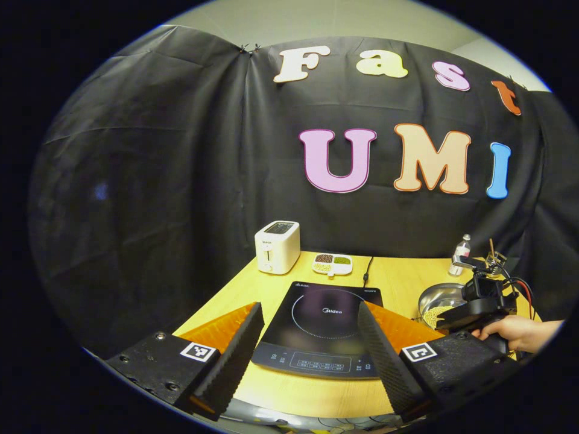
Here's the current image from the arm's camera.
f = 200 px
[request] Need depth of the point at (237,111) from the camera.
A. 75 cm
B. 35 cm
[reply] A
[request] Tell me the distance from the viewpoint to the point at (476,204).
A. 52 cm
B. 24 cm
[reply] A
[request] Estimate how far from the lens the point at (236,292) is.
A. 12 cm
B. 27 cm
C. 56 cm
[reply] C
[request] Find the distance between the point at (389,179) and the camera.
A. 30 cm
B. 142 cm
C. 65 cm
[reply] C
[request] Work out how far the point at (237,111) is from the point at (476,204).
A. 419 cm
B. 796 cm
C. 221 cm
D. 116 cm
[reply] D
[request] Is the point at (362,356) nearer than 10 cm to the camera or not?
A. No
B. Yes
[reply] A
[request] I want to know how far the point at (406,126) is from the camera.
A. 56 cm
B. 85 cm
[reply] A
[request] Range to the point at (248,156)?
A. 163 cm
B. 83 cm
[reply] B
